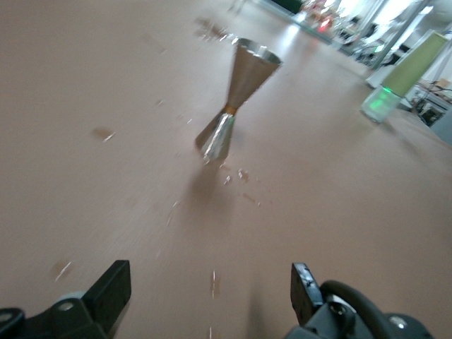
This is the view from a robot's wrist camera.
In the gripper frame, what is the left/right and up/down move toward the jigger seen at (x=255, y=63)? 3.4 centimetres right and 15.2 centimetres up
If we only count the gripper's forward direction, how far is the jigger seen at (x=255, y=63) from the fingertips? 9.2 centimetres
